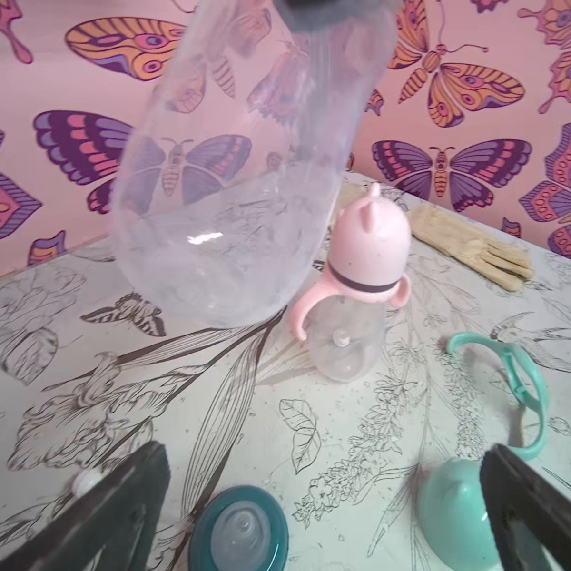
Before grasping the teal dome cap @ x=448, y=513, should you move the gripper right? Yep
Find the gripper displacement, left-right and up-down in the camera view, that aligns it with the dark teal nipple collar @ x=238, y=531. Left 5.9 cm and down 15.0 cm
What is the depth gap between the gripper fingertips and the dark teal nipple collar @ x=238, y=531, along the approach direction only? Roughly 5.8 cm
What's the remaining forward stroke to the pink bottle @ x=359, y=277? Roughly 16.7 cm
Tell me how much farther the gripper must advance to line up with the teal dome cap @ x=448, y=513. Roughly 7.3 cm
Where is the pink bottle @ x=359, y=277 left-right relative to the gripper fingers, and how far? Right 2.6 cm
Gripper vs the teal dome cap @ x=448, y=513 in the camera picture: move up or move down to point straight at it? Down
